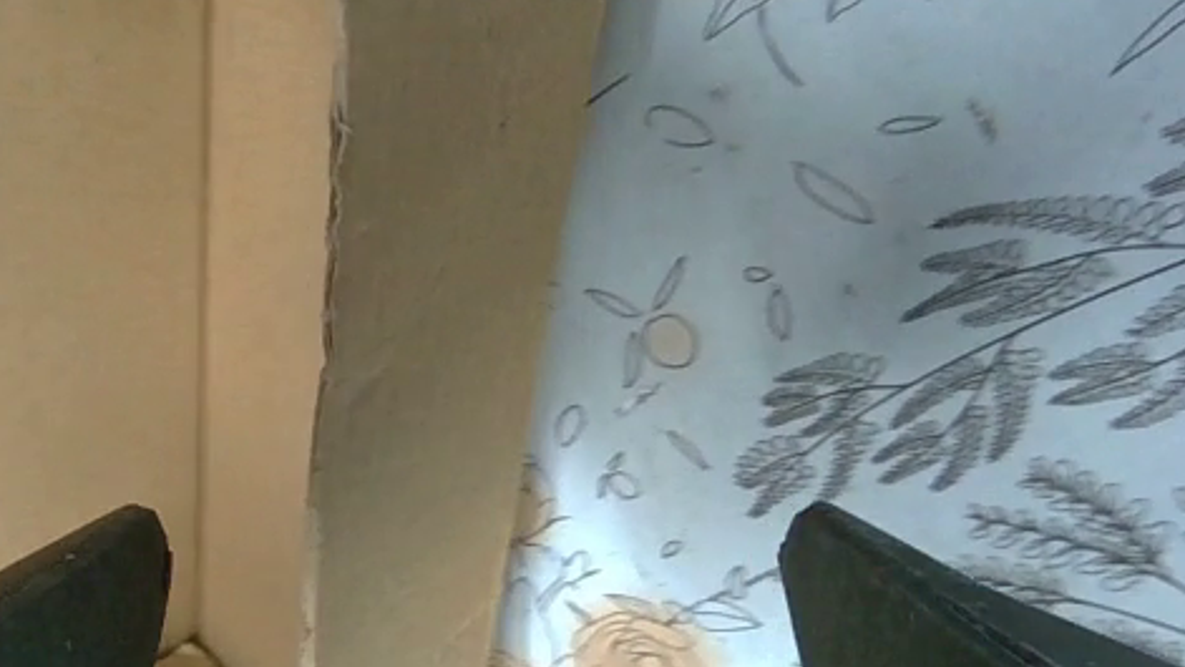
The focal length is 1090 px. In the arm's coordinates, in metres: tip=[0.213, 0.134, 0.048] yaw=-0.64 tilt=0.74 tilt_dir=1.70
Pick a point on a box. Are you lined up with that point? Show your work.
Box: pixel (127, 132)
Going straight down, the gripper lands at: (618, 423)
Error right in the image ≈ -0.091 m
Error up in the image ≈ 0.046 m
Image right, in the arm's axes = (cos(yaw), sin(yaw)) = (cos(-0.64), sin(-0.64)) = (0.802, -0.597)
Image up, in the arm's axes = (-sin(yaw), cos(yaw)) = (0.597, 0.802)
Move = error right · image right + error up · image up = -0.091 · (0.802, -0.597) + 0.046 · (0.597, 0.802) = (-0.046, 0.091) m
New position = tip + move = (0.213, 0.134) + (-0.046, 0.091) = (0.167, 0.225) m
Length of the move = √((-0.046)² + 0.091²) = 0.102 m
Lined up (within 0.02 m)? 0.102 ≥ 0.02, so no
